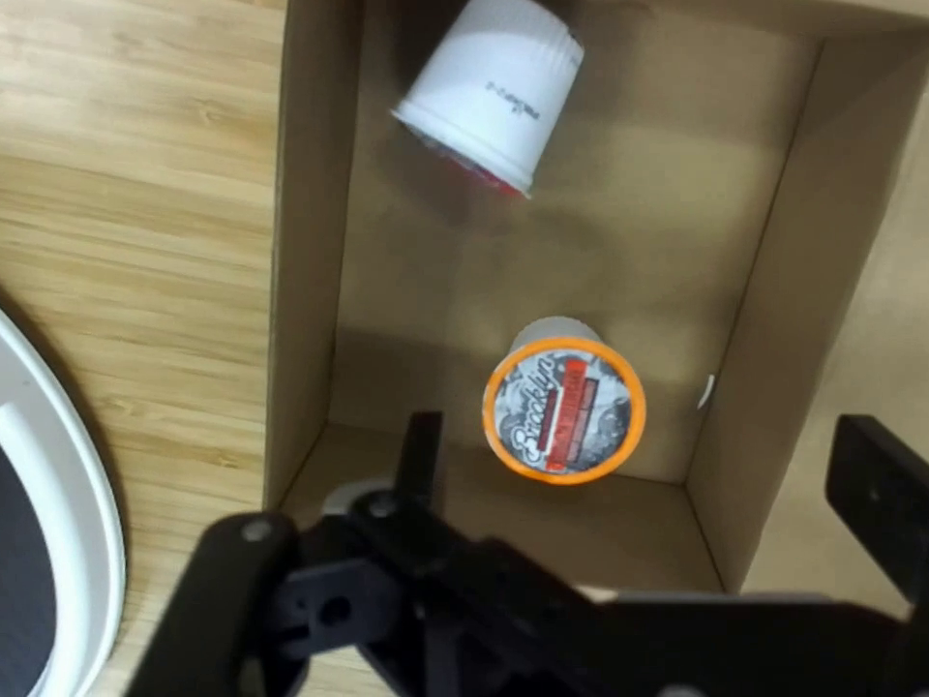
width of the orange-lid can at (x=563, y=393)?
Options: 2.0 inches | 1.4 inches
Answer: 2.0 inches
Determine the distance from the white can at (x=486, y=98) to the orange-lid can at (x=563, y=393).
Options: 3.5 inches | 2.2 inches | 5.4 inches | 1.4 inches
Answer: 3.5 inches
